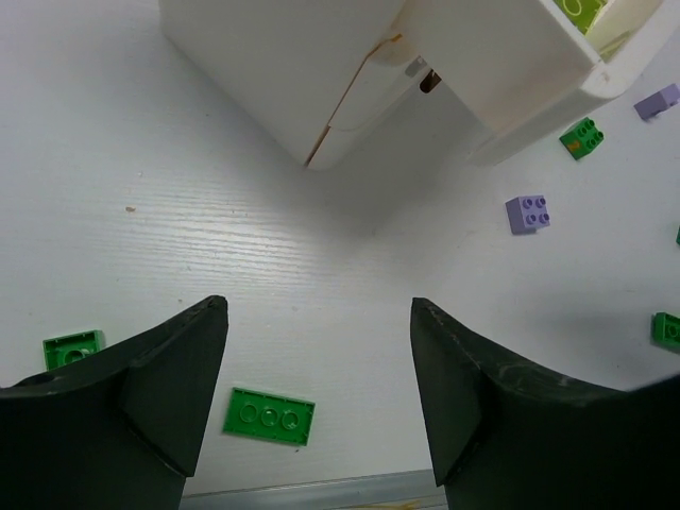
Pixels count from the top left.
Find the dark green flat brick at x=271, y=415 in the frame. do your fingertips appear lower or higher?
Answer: higher
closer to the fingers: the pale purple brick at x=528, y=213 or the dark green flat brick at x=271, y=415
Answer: dark green flat brick
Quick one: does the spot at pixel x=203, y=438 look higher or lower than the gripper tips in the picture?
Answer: lower
